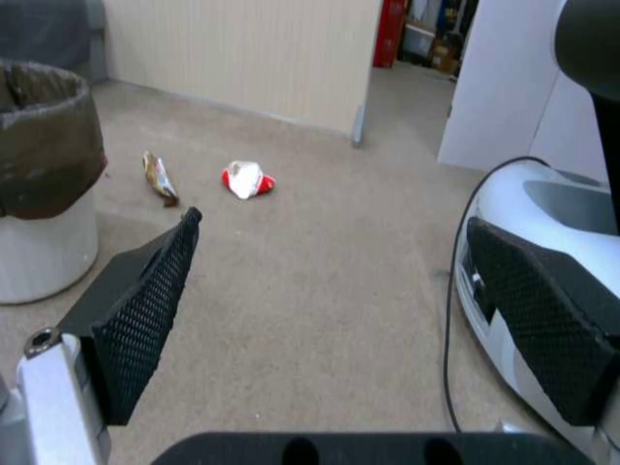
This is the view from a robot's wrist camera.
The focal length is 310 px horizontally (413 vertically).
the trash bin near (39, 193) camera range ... 48.5 cm.
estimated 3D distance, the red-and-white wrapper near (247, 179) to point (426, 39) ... 368.9 cm.
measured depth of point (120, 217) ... 77.7 cm.
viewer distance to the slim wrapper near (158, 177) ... 90.5 cm.
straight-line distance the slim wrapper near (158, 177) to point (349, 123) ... 90.9 cm.
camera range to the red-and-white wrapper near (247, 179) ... 94.6 cm.
